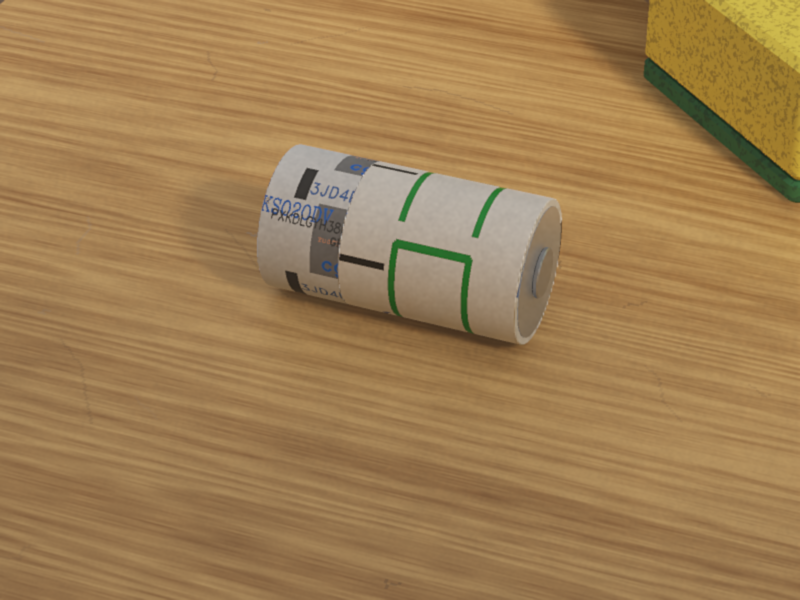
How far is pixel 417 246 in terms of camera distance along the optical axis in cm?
47.3

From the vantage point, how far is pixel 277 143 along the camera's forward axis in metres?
0.557

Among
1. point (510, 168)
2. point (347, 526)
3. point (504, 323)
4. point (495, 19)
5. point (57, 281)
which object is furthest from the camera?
point (495, 19)

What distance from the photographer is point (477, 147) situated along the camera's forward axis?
55.7 centimetres

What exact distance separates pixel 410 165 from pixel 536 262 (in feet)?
0.267

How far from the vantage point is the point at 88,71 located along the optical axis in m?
0.587

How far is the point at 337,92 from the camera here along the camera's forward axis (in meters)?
0.579

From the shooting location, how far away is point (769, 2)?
0.542 m

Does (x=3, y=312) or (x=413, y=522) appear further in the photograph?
(x=3, y=312)

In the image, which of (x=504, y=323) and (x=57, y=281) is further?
(x=57, y=281)

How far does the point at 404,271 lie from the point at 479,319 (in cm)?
1.9

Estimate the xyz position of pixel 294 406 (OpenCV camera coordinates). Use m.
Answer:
(-0.023, 0.023, 0.469)

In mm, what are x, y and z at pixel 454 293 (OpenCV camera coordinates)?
(12, -1, 473)

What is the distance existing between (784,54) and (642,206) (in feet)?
0.163

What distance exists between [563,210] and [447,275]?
0.070m

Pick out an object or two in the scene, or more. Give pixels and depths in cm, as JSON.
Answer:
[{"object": "battery", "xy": [410, 242], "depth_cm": 47.4}]

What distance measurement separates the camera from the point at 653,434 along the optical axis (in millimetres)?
462

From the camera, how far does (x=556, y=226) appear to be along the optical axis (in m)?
0.487
